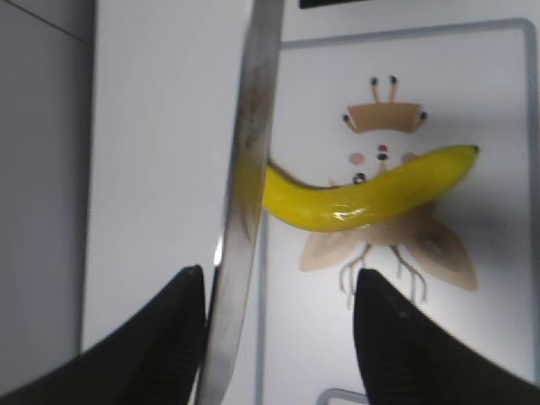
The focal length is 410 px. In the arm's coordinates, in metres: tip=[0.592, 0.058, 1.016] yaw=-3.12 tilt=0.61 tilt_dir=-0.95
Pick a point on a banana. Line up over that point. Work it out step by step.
Banana: at (343, 208)
Spot straight below the gripper: (382, 266)
Offset right in the picture ≈ -0.022 m
Offset up in the picture ≈ 0.044 m
Picture right, in the arm's axes = (cos(yaw), sin(yaw)) = (cos(-3.12), sin(-3.12)) = (-1.000, -0.022)
Picture up, in the arm's axes = (-sin(yaw), cos(yaw)) = (0.022, -1.000)
Move = offset right * picture right + offset up * picture up = -0.022 * (-1.000, -0.022) + 0.044 * (0.022, -1.000) = (0.023, -0.044) m
Target = tip + move = (0.592, 0.058) + (0.023, -0.044) = (0.615, 0.014) m
Distance to move = sqrt(0.023^2 + (-0.044)^2) = 0.050 m
Lined up before the move (within 0.02 m)? 0.050 >= 0.02, so no
